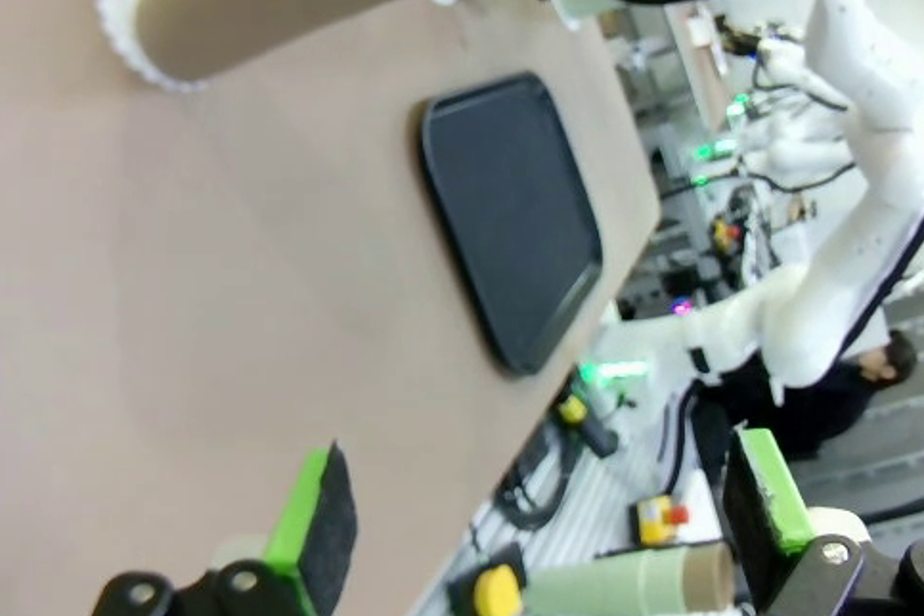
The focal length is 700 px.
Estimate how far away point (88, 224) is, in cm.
29.6
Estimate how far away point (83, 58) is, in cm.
31.0
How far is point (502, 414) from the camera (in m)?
0.578
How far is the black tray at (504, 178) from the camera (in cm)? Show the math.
Real size ≈ 26.2 cm
Opposite edges: (471, 90), (560, 335)
Apparent size = √((560 − 471)² + (335 − 90)²) = 261 px
Depth = focal length × real size ÷ apparent size = 700 × 26.2 ÷ 261 = 70.3 cm
